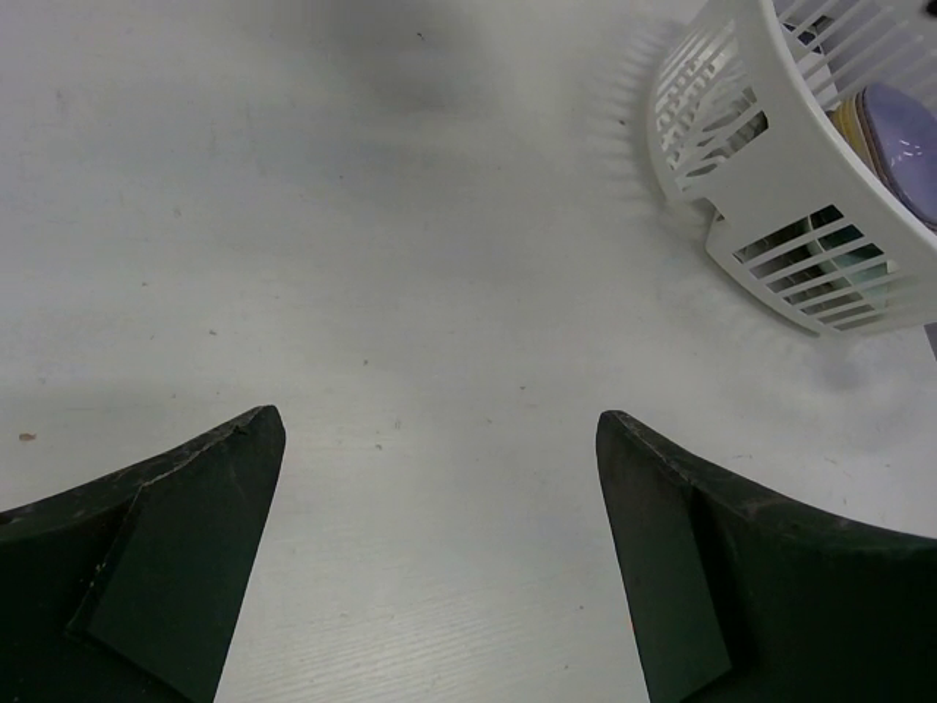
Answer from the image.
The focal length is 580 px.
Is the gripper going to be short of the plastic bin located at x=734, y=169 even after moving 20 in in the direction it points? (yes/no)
no
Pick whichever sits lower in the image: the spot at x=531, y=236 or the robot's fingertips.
In the image, the robot's fingertips appear lower than the spot at x=531, y=236.
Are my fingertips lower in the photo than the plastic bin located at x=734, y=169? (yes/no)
Yes.
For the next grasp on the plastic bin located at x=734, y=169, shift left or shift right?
I'm going with right.
